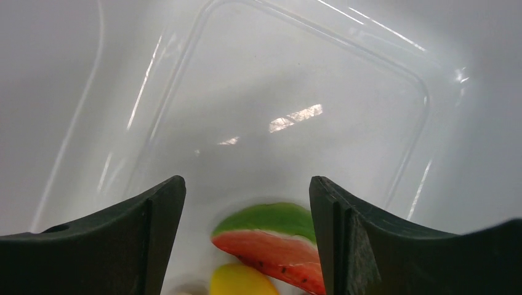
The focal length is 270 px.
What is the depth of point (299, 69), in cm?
20.8
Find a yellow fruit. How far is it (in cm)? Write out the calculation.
Pixel: (238, 279)
Endpoints: (211, 279), (268, 279)
Span in the image = 268 − 211 = 57 px
True span ≈ 4.2 cm
Distance from the camera = focal length × true span ÷ span in the image = 270 × 4.2 ÷ 57 = 19.9 cm
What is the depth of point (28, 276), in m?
0.05
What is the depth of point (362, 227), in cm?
7.8
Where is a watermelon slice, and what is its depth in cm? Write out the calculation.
Pixel: (265, 233)
Endpoints: (264, 274), (294, 204)
Span in the image = √((294 − 264)² + (274 − 204)²) = 76 px
True span ≈ 5.4 cm
Distance from the camera = focal length × true span ÷ span in the image = 270 × 5.4 ÷ 76 = 19.2 cm
